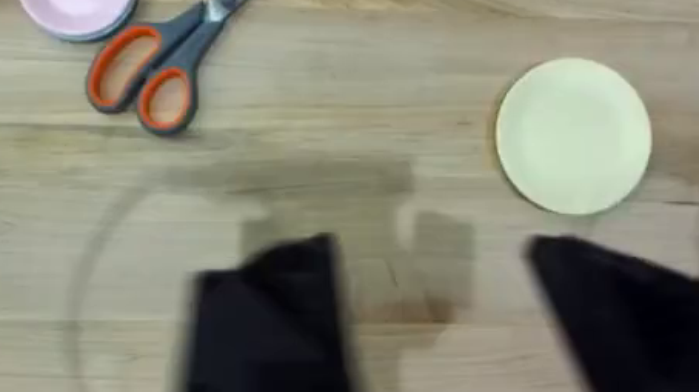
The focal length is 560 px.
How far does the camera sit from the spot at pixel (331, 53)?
around 0.414 m

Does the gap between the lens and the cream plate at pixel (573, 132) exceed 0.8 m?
no

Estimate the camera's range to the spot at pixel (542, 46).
around 0.434 m

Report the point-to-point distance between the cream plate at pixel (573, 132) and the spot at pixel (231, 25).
around 0.263 m

